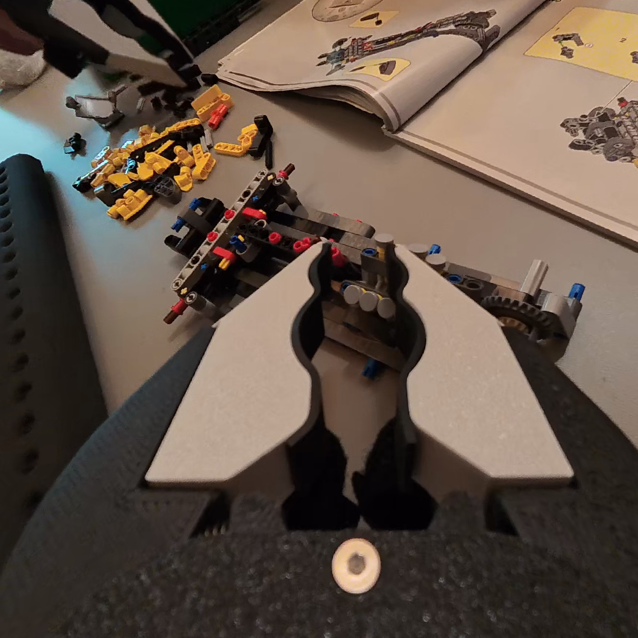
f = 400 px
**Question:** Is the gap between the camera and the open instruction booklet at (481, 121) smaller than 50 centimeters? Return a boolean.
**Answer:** true

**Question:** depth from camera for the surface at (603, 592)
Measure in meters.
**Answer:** 0.046 meters

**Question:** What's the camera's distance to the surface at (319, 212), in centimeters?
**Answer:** 22.6 centimeters

